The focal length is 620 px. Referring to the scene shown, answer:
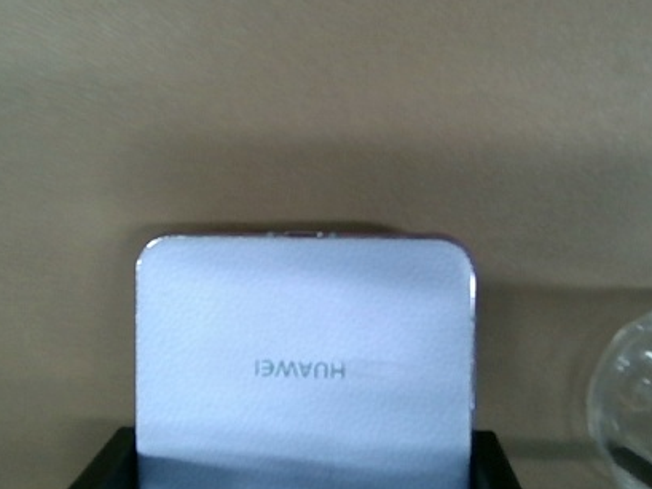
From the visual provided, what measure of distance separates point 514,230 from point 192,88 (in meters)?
0.090

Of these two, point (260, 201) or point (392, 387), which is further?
point (260, 201)

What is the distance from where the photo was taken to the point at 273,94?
0.151 metres

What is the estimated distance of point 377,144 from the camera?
0.508 feet

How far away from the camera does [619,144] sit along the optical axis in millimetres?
157

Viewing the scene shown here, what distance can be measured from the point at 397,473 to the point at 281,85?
0.095m

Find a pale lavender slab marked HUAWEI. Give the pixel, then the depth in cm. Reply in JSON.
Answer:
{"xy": [305, 402], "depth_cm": 13.7}

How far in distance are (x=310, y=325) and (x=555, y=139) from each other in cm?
8.0

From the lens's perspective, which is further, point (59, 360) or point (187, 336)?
point (59, 360)

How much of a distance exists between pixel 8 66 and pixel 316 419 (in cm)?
10.9

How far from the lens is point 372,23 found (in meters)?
0.148

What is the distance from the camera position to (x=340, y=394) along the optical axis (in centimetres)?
13.7

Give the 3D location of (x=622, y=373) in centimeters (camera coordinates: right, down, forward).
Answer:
(8.4, 3.7, 17.1)

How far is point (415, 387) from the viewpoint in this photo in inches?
5.34

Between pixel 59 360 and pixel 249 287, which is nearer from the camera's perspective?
pixel 249 287

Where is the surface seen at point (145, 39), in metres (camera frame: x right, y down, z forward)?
(-0.043, -0.049, 0.147)

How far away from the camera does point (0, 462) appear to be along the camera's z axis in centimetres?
16.9

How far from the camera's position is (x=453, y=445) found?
5.32 inches
